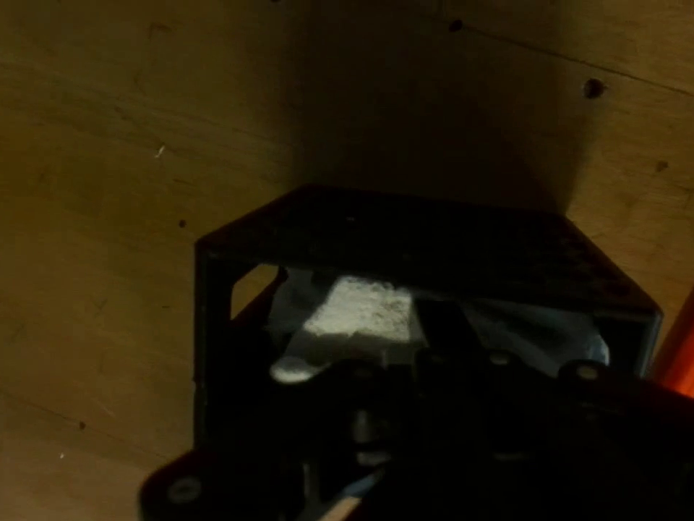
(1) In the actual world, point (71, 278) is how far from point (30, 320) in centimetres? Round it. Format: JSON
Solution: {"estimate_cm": 5}
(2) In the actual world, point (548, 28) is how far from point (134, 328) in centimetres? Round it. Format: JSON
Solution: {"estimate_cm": 29}
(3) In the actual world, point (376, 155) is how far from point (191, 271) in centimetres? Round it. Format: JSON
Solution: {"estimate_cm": 13}
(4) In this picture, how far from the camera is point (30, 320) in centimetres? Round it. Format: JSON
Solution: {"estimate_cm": 35}
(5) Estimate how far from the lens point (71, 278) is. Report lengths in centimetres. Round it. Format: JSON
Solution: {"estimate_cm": 34}
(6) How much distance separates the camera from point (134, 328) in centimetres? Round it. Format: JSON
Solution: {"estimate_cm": 34}
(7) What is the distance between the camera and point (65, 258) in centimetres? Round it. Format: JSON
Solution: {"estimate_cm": 33}
